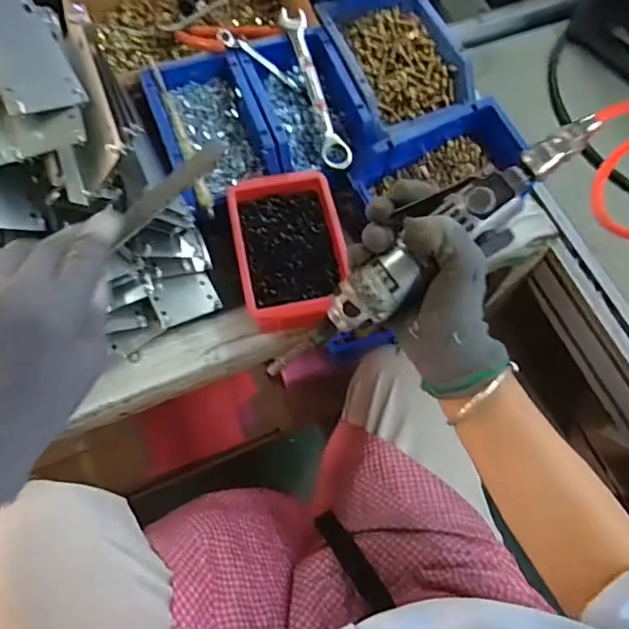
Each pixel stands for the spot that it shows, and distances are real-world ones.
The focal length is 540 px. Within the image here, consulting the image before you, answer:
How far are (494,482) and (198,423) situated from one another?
21.74 inches

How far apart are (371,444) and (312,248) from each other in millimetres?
257

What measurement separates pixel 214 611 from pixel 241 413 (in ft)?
1.326

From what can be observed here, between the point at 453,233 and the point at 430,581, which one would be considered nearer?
the point at 453,233

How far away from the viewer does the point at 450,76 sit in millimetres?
581

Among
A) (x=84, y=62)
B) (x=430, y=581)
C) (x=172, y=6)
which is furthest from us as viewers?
(x=172, y=6)

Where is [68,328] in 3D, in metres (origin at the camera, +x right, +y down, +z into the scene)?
(-0.129, 0.008, 0.280)

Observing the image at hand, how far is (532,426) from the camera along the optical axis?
378 mm

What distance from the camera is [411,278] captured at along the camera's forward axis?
375 mm

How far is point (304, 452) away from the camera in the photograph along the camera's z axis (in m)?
1.204

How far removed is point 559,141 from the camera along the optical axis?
35.2cm

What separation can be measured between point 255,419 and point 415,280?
55.4 centimetres

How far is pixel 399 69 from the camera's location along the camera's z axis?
57.9 cm

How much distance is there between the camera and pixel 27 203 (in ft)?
1.479

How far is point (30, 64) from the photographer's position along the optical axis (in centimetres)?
45.7

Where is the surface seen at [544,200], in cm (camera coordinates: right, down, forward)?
(26.0, -12.8, 61.6)

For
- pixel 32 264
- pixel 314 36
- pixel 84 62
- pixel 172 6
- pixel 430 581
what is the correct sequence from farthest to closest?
1. pixel 172 6
2. pixel 314 36
3. pixel 430 581
4. pixel 84 62
5. pixel 32 264

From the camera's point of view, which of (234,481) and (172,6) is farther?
(234,481)

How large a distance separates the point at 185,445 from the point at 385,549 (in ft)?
1.343

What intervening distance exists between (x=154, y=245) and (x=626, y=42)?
0.621 m

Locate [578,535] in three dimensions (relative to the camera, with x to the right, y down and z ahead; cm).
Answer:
(17.5, 14.7, 35.9)

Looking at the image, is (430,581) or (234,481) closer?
(430,581)

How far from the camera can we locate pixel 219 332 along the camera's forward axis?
1.658 ft
